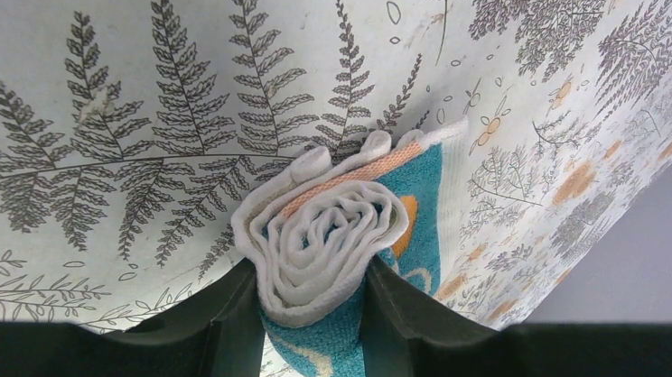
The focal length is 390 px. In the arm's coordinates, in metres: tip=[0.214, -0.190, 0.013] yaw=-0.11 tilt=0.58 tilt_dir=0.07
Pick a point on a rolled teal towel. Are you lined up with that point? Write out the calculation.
Rolled teal towel: pixel (323, 233)
Spot straight below the gripper: (296, 231)
Gap right in the image ≈ -0.003 m
Gap up in the image ≈ 0.023 m
Image right, in the arm's axes = (cos(yaw), sin(yaw)) = (cos(-0.11), sin(-0.11)) = (0.994, -0.110)
Image up, in the arm's axes = (-sin(yaw), cos(yaw)) = (0.110, 0.994)
Move = gap right × image right + gap up × image up = -0.003 × (0.994, -0.110) + 0.023 × (0.110, 0.994) = (0.000, 0.023) m
Goal = tip + move = (0.214, -0.190) + (0.000, 0.023) = (0.214, -0.167) m
Length of the move = √(0.000² + 0.023²) = 0.023 m
Lined up (within 0.02 m)? 0.023 ≥ 0.02, so no
